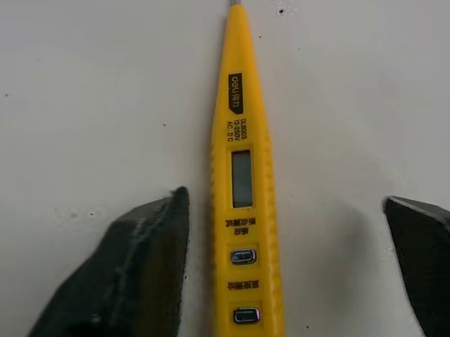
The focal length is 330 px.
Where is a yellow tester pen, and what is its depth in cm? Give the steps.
Pixel: (244, 245)
Endpoints: (211, 172), (273, 170)
Span in the image = sqrt((273 - 211)^2 + (172 - 170)^2) = 62 px
True span ≈ 1.8 cm
Distance from the camera = focal length * true span / span in the image = 330 * 1.8 / 62 = 9.6 cm
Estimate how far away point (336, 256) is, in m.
0.097
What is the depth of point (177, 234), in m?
0.084
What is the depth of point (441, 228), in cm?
7.0
